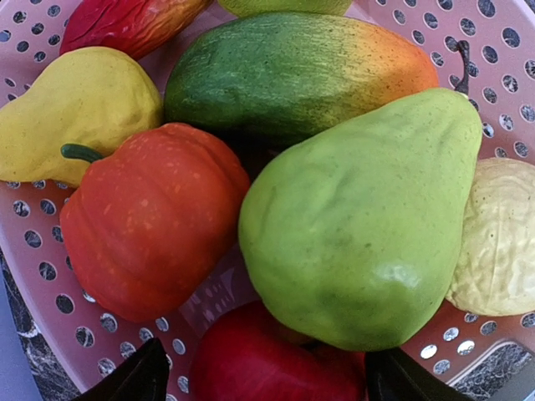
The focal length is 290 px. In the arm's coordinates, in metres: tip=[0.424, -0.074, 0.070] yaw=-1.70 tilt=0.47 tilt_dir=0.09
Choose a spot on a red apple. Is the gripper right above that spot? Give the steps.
Red apple: pixel (249, 358)
Going straight down, the gripper lands at: (267, 353)
Error right in the image ~ -0.003 m
Error up in the image ~ 0.009 m
Image right, in the arm's axes = (cos(yaw), sin(yaw)) = (cos(-1.70), sin(-1.70)) = (-0.129, -0.992)
Image up, in the arm's axes = (-sin(yaw), cos(yaw)) = (0.992, -0.129)
Move = error right * image right + error up * image up = -0.003 * (-0.129, -0.992) + 0.009 * (0.992, -0.129) = (0.009, 0.002) m
New position = tip + move = (0.424, -0.074) + (0.009, 0.002) = (0.433, -0.072) m
Length of the move = sqrt(0.009**2 + 0.002**2) = 0.009 m
Lined up (within 0.02 m)? 0.009 < 0.02, so yes
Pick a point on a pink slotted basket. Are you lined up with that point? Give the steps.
Pink slotted basket: pixel (89, 340)
Going straight down, the gripper lands at: (267, 353)
Error right in the image ~ -0.068 m
Error up in the image ~ 0.001 m
Image right, in the arm's axes = (cos(yaw), sin(yaw)) = (cos(-1.70), sin(-1.70)) = (-0.129, -0.992)
Image up, in the arm's axes = (-sin(yaw), cos(yaw)) = (0.992, -0.129)
Move = error right * image right + error up * image up = -0.068 * (-0.129, -0.992) + 0.001 * (0.992, -0.129) = (0.010, 0.067) m
New position = tip + move = (0.424, -0.074) + (0.010, 0.067) = (0.434, -0.007) m
Length of the move = sqrt(0.010**2 + 0.067**2) = 0.068 m
Lined up (within 0.02 m)? 0.068 >= 0.02, so no
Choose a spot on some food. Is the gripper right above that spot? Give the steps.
Food: pixel (149, 219)
Going straight down, the gripper lands at: (267, 353)
Error right in the image ~ -0.030 m
Error up in the image ~ 0.049 m
Image right, in the arm's axes = (cos(yaw), sin(yaw)) = (cos(-1.70), sin(-1.70)) = (-0.129, -0.992)
Image up, in the arm's axes = (-sin(yaw), cos(yaw)) = (0.992, -0.129)
Move = error right * image right + error up * image up = -0.030 * (-0.129, -0.992) + 0.049 * (0.992, -0.129) = (0.052, 0.023) m
New position = tip + move = (0.424, -0.074) + (0.052, 0.023) = (0.476, -0.051) m
Length of the move = sqrt(0.052**2 + 0.023**2) = 0.057 m
Lined up (within 0.02 m)? 0.057 >= 0.02, so no
